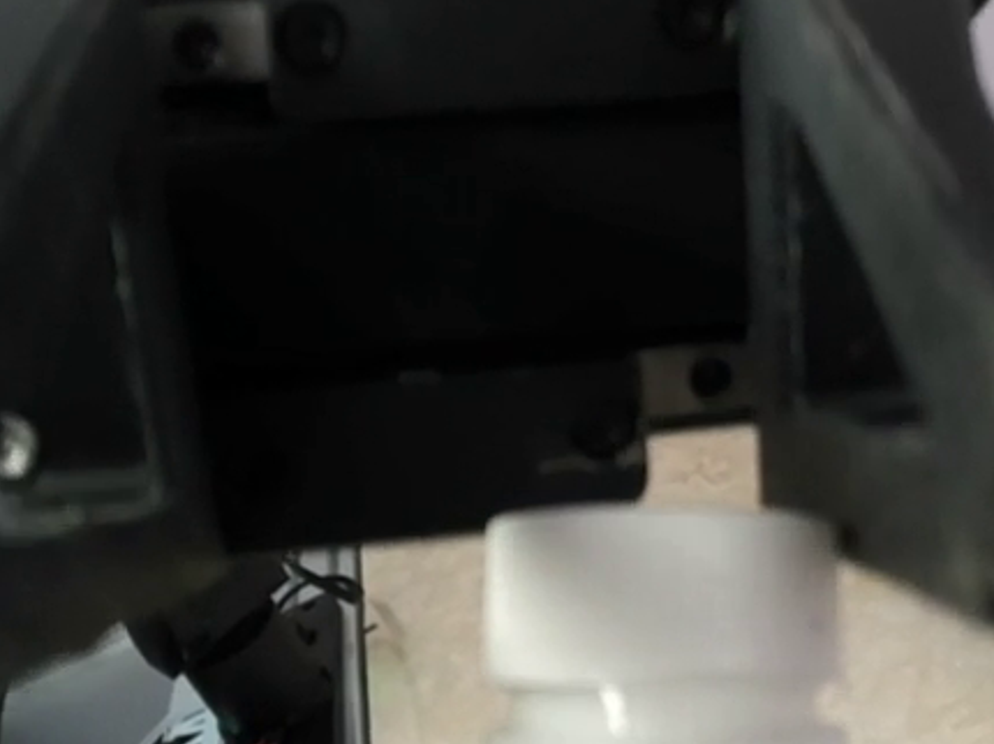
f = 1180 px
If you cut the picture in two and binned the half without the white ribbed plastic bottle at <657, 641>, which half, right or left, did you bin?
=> Left.
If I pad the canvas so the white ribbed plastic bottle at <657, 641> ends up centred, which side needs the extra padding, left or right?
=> Right.
